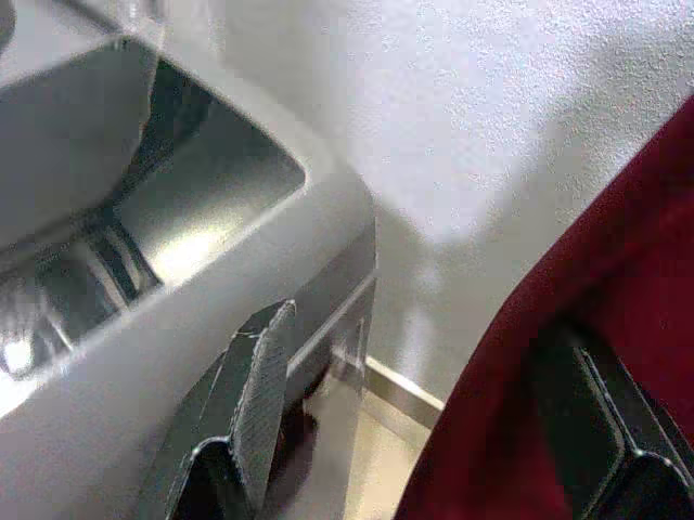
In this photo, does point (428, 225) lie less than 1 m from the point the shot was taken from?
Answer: Yes
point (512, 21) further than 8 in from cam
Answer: Yes
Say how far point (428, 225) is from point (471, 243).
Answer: Best guess: 62 mm.
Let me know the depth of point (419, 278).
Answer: 660 mm or so.
